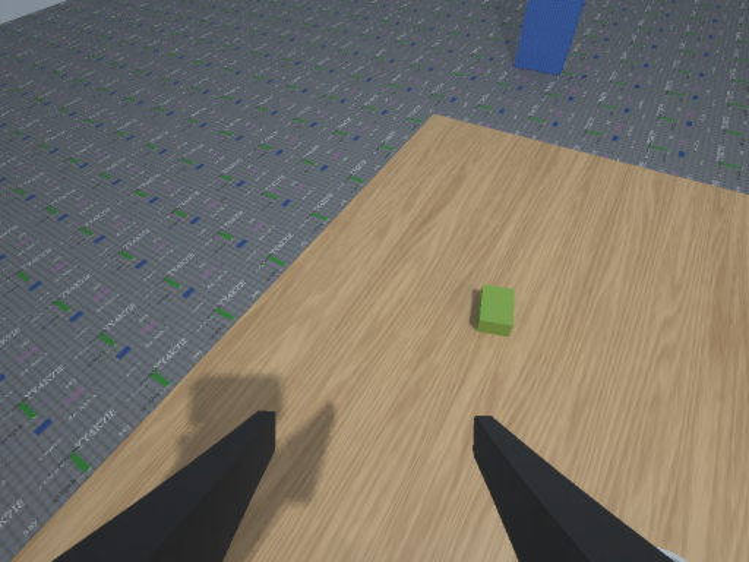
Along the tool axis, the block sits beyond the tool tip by 290 mm.
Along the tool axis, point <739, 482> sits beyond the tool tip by 195 mm.
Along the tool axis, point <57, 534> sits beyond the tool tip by 193 mm.
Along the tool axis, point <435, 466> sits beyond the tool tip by 214 mm.
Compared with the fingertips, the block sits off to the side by 129 mm to the right.
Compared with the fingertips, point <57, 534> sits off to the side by 273 mm to the left.
